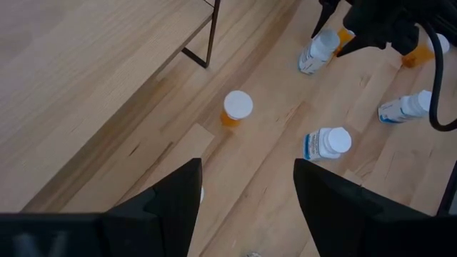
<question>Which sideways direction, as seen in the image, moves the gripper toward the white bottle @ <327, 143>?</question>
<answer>right</answer>
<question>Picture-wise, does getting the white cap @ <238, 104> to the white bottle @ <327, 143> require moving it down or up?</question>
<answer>down</answer>
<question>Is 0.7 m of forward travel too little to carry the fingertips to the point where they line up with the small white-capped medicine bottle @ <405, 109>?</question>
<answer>no</answer>
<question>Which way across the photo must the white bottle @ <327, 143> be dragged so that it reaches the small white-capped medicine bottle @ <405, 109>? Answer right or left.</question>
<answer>right</answer>
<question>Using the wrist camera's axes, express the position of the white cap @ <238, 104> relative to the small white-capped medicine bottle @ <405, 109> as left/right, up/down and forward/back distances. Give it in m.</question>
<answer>left 0.303 m, up 0.002 m, back 0.060 m</answer>
